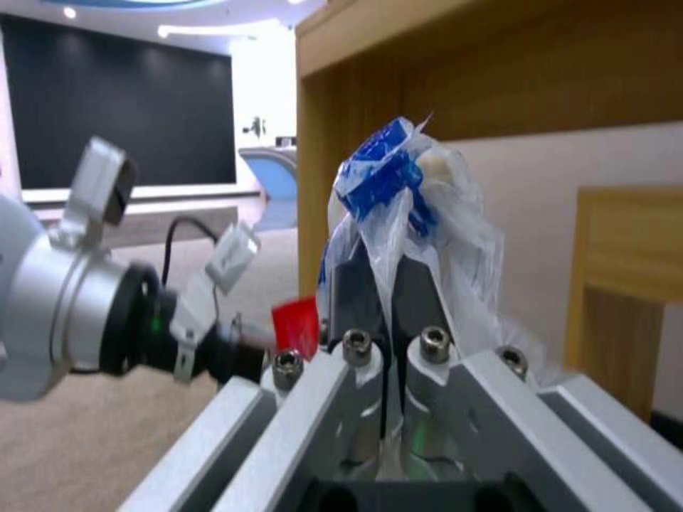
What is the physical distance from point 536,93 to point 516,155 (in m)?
0.392

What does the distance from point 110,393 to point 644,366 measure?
52.64 inches

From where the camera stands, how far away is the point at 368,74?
98.4 cm

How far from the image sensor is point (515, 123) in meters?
0.815

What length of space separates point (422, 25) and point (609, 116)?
40.6 centimetres

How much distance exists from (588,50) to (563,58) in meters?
0.045

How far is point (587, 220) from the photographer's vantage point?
16.87 inches

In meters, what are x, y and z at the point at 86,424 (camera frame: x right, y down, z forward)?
(-0.694, 0.349, 0.932)

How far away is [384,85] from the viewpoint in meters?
1.016

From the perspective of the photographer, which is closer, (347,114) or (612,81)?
(612,81)

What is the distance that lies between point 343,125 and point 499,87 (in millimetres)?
398

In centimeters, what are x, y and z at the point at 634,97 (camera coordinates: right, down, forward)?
(53.6, -21.5, 62.8)

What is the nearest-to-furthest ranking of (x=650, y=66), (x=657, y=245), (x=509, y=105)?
(x=657, y=245) < (x=650, y=66) < (x=509, y=105)

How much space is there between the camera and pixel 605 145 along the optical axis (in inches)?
36.56

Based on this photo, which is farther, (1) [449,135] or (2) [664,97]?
(1) [449,135]

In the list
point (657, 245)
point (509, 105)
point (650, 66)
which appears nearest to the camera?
point (657, 245)

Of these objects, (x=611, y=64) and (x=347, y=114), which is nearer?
(x=611, y=64)

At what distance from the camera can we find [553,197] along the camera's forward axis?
1.043 meters

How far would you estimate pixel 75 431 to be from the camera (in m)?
0.904

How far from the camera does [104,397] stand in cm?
103.2

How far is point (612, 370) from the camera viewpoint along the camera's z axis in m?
0.519

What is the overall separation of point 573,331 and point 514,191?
0.786m

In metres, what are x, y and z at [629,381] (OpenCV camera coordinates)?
(0.483, 0.162, 0.574)
